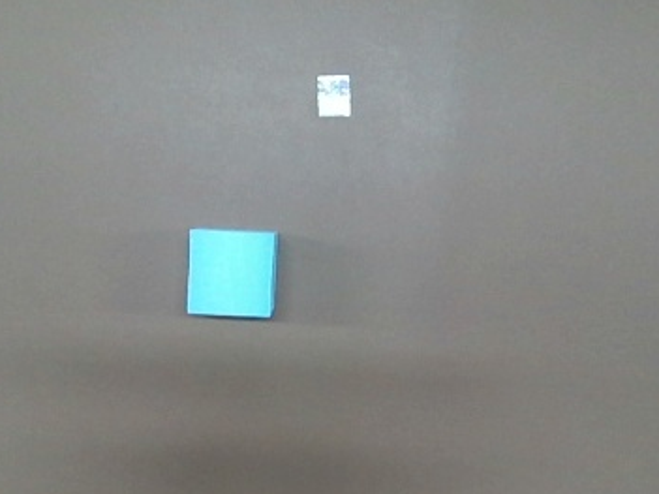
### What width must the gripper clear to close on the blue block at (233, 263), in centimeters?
6.2 cm

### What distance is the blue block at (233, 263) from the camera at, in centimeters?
52.5 cm

